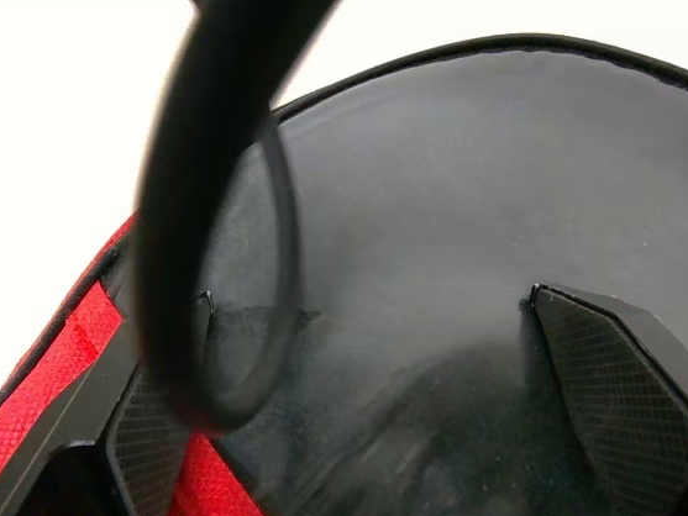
The point at (198,442) — depth? Reply in plain English.
=> Looks like 0.085 metres.
Is the distance from the camera to the point at (486,391) greater than the distance to the point at (130,426)?
=> yes
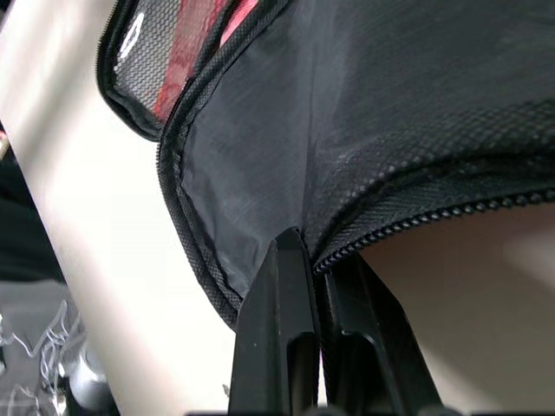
The point at (362,290) — depth? Reply in plain English.
=> Looks like 0.067 metres.
Is the distance from the camera to the point at (280,51) greater than the distance to the point at (302,202)?
=> yes
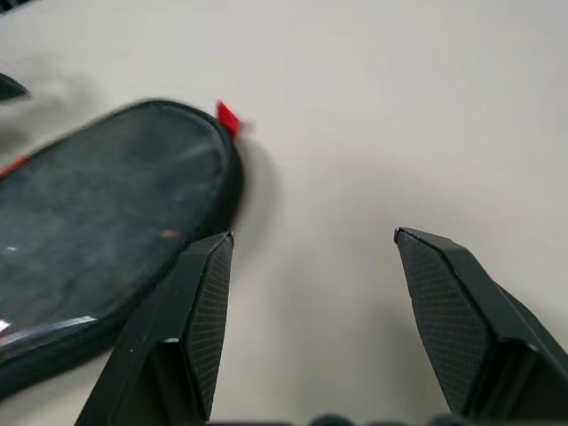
The point at (479,374) — depth? Reply in plain English.
=> Looks like 0.062 metres.
Is the distance from the camera to the point at (182,209) greater than the distance to the point at (43,159)?
=> no
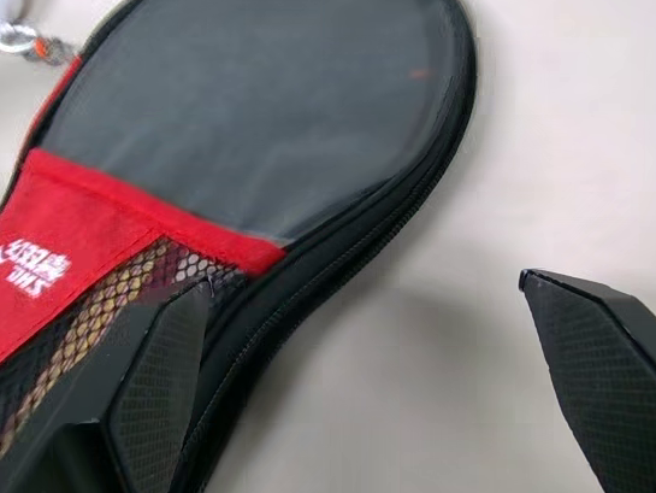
The point at (154,66) — depth? Reply in plain English.
=> Looks like 0.215 metres.
